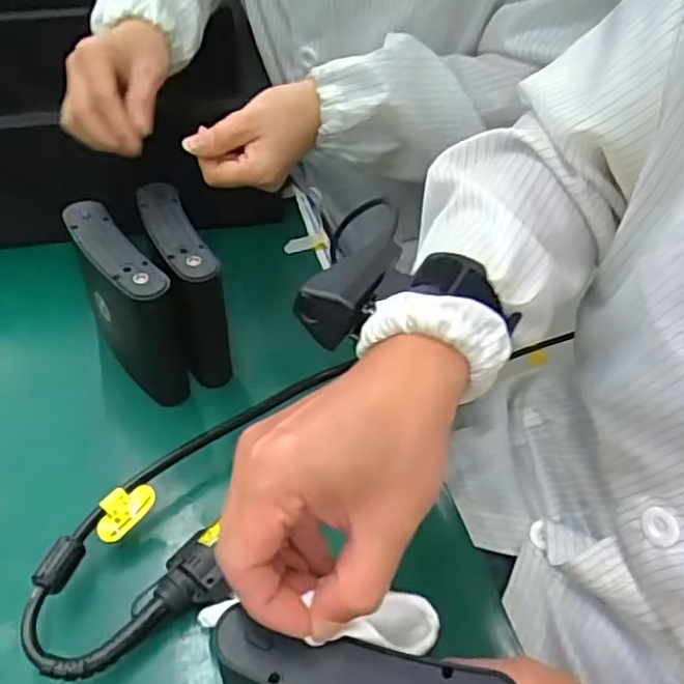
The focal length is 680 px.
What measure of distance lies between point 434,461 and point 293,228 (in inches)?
17.13

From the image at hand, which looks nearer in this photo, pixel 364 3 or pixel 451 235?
pixel 451 235

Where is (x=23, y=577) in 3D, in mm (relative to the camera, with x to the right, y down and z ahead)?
(-194, 144, 413)

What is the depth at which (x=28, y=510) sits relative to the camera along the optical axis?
45.4 centimetres

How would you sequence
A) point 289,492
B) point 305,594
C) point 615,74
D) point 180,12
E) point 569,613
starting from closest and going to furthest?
point 289,492
point 305,594
point 615,74
point 569,613
point 180,12

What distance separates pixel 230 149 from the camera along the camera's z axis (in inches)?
18.91

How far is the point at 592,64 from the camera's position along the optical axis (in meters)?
0.350

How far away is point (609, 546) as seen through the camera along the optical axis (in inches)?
15.52

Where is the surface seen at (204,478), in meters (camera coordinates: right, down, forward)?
(-0.095, 0.094, 0.469)

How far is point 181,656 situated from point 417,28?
444mm

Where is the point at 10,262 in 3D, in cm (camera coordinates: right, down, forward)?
(-31.8, -7.6, 65.1)

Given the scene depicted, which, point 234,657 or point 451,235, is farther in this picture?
point 451,235

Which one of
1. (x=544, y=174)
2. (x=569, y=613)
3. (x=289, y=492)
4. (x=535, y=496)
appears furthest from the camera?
(x=535, y=496)

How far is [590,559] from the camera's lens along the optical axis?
395 mm

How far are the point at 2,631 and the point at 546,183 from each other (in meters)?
0.391

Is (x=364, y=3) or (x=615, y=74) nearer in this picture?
(x=615, y=74)

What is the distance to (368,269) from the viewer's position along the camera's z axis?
351 millimetres

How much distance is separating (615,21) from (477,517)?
0.310m

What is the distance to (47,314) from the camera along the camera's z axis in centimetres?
61.0

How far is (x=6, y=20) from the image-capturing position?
2.470 feet

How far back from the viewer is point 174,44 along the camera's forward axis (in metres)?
0.533

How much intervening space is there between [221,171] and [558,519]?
0.330m

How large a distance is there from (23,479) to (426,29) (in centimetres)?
43.1
